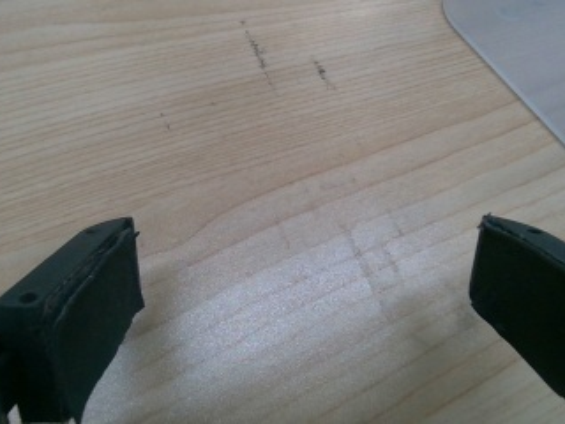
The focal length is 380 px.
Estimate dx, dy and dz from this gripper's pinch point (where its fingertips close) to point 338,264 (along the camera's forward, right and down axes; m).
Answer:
(0.003, 0.013, 0.008)

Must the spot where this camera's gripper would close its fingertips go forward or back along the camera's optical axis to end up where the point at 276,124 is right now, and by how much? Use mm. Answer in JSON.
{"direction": "forward", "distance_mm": 25}

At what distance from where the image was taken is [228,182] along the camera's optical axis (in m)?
0.127

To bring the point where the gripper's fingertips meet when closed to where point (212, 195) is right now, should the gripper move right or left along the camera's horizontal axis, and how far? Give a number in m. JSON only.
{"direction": "left", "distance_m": 0.027}

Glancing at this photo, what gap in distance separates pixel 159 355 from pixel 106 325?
3.3cm

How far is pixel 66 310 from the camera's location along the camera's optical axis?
0.060 meters

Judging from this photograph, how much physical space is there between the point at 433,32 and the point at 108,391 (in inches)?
7.04

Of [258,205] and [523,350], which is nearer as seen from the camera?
[523,350]

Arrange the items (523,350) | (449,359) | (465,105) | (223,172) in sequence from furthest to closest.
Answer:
(465,105) → (223,172) → (449,359) → (523,350)

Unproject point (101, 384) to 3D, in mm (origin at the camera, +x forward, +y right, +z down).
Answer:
(97, -47, 45)

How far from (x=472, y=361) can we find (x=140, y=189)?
0.111 m

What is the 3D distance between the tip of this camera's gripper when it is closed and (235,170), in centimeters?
3.3

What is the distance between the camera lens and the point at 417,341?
0.358 ft

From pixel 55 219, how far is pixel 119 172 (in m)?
0.025

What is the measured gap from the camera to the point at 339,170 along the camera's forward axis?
0.132 metres

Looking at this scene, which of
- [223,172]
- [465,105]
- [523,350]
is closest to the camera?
[523,350]

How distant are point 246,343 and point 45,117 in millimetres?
106

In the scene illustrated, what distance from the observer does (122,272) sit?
0.079m

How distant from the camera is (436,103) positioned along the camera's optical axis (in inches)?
5.85

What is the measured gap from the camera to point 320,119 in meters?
0.141

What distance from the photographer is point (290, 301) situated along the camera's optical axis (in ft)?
0.365

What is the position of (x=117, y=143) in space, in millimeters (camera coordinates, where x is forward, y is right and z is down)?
(130, -57, -24)

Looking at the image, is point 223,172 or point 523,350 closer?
point 523,350

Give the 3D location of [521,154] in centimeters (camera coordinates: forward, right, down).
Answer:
(14.1, 8.5, -2.1)

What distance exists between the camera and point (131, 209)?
120 millimetres

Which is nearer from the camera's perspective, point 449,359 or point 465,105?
point 449,359

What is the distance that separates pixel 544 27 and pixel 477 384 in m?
0.157
